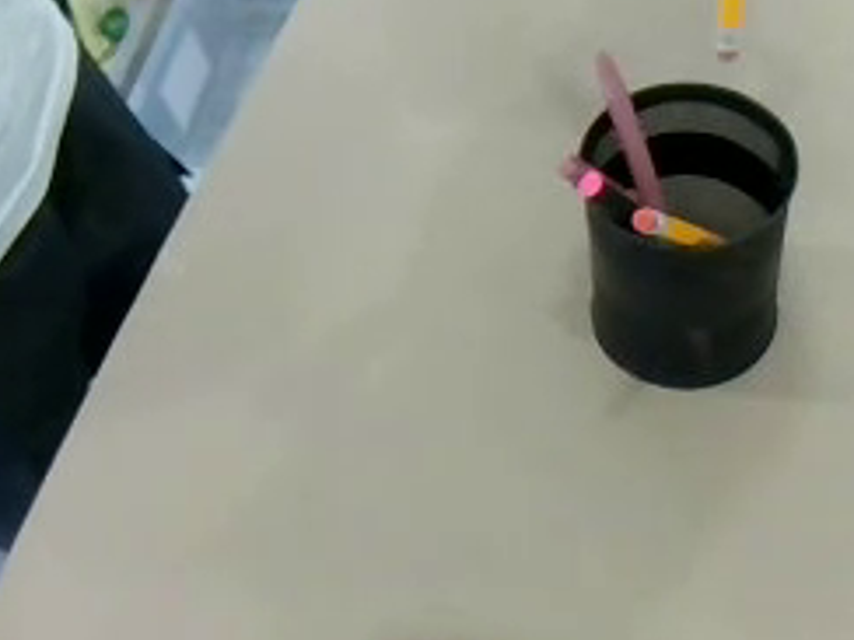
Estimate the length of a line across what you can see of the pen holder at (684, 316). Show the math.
Real size ≈ 12.6 cm
Edge pixels: (666, 386), (705, 84)
Size in the image = √((705 - 666)² + (386 - 84)²) = 305 px
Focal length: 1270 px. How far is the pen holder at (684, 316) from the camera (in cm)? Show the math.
Distance from the camera = focal length × real size / size in the image = 1270 × 12.6 / 305 = 52.5 cm
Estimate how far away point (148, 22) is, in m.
1.827
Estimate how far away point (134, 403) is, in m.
0.573
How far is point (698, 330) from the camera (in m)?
0.495
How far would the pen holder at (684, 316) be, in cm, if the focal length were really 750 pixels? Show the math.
Distance from the camera = focal length × real size / size in the image = 750 × 12.6 / 305 = 31.0 cm
